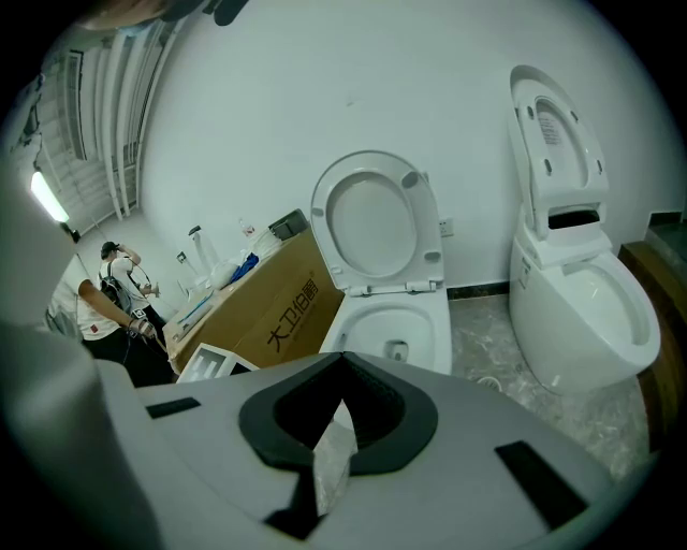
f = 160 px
At which pixel can you see a bowl, and how far away, in millimetres? It may not be in the frame, in which case answer "unknown". (x=392, y=321), 544 millimeters
How much farther off is the spot at pixel (x=290, y=301) than the spot at pixel (x=228, y=334), in millimetres? Roughly is fine. 226
For the log: distance between the spot at pixel (x=425, y=255) and the spot at pixel (x=457, y=304), in millimetres? Roughly is fine. 613
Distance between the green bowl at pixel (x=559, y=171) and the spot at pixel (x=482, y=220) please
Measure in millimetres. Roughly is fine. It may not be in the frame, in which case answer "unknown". unknown
